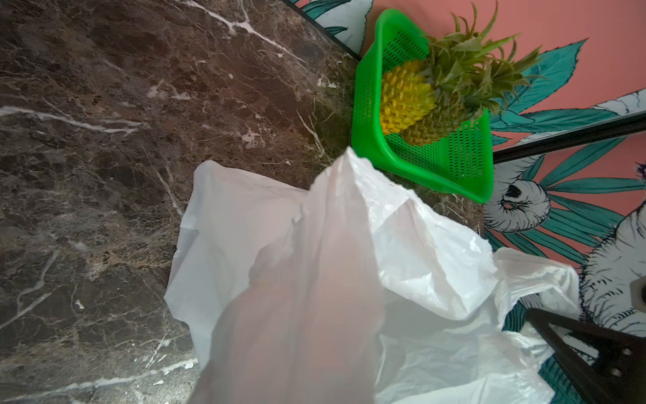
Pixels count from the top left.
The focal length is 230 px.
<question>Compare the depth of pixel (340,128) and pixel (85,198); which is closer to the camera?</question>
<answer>Pixel (85,198).</answer>
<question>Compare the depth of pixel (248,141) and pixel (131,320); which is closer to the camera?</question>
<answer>Pixel (131,320).</answer>
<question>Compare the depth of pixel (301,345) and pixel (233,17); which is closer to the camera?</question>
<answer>Pixel (301,345).</answer>
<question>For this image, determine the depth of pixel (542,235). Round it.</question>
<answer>Around 0.62m.</answer>
